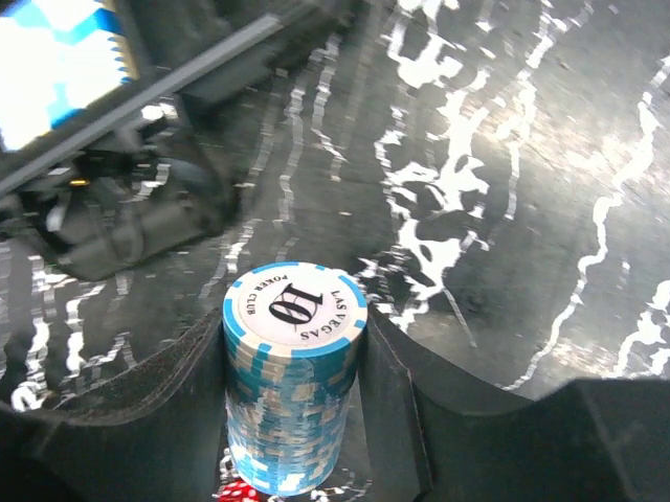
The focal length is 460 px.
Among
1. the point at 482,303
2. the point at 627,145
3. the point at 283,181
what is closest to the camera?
the point at 627,145

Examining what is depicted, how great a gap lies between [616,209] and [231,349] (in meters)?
0.16

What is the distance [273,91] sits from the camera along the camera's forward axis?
0.743 feet

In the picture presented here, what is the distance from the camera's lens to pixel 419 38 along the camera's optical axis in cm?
20.2

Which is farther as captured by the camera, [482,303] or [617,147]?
[482,303]

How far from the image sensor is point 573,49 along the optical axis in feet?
0.61

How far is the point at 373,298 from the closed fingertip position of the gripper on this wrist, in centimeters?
8.5

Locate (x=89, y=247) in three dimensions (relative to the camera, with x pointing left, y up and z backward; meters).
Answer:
(0.143, 0.002, -0.253)

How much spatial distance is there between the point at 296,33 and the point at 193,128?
0.06 meters

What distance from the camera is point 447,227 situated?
0.21 m

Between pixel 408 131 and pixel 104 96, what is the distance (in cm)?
15.0

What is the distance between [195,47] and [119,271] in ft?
0.50

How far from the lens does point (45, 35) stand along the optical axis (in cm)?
22.4

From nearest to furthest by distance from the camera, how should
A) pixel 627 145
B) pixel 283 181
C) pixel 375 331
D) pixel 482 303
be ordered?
pixel 375 331 → pixel 627 145 → pixel 482 303 → pixel 283 181

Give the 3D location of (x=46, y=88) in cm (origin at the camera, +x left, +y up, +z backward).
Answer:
(15.3, 8.7, -22.9)

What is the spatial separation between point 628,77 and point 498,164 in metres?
0.06

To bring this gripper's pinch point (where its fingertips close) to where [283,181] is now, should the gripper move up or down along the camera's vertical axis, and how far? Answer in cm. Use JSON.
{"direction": "up", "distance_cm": 5.6}

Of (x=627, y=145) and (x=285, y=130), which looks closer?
(x=627, y=145)

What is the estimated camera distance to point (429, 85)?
0.20 m

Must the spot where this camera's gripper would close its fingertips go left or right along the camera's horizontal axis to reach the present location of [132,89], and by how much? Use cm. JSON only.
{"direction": "left", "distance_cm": 8.0}

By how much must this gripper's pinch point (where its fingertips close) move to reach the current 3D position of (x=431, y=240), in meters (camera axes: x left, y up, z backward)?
(-0.058, 0.026, -0.066)

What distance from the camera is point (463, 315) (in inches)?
8.49

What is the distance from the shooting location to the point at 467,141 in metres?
0.20

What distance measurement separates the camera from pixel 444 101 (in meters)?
0.20

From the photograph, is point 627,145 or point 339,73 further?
point 339,73

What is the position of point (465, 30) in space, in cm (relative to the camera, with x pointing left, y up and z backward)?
(-5.5, 9.3, -19.7)

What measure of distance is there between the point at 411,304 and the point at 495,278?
40 millimetres
